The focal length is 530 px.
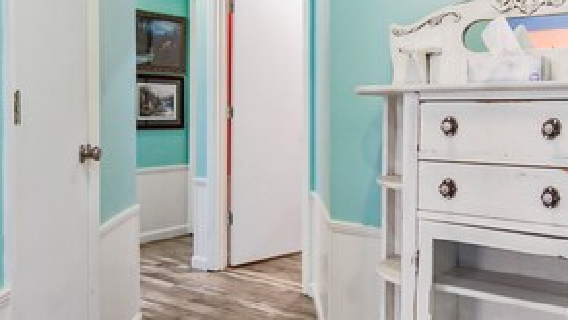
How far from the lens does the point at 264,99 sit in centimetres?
375

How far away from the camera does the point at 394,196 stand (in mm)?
1895

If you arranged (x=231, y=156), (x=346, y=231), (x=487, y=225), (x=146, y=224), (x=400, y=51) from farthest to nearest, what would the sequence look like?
1. (x=146, y=224)
2. (x=231, y=156)
3. (x=346, y=231)
4. (x=400, y=51)
5. (x=487, y=225)

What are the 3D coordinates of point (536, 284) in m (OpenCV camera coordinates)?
(0.77, 0.37, 1.58)

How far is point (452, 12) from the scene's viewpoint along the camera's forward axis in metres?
1.72

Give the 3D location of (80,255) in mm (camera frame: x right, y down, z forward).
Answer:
(-720, 333, 2008)

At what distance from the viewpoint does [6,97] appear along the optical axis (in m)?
1.49

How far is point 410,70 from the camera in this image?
1.85 m

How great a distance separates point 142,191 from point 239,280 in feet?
4.82

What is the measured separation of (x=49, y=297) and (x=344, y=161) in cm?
115

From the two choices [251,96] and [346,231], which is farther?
[251,96]

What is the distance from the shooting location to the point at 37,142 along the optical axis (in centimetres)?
166

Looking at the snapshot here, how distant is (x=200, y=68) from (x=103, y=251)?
1766mm

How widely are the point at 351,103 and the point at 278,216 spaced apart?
1921mm

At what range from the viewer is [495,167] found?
54.9 inches

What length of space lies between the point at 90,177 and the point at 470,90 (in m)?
1.44

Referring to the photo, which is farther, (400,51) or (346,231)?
(346,231)

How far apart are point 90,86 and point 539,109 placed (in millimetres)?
1621

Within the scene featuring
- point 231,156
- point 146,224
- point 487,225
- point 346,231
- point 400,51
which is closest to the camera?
point 487,225

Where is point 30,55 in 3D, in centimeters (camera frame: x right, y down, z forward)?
(-73, -31, 160)

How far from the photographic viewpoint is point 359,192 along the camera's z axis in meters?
2.15

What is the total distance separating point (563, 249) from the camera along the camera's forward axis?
4.28ft
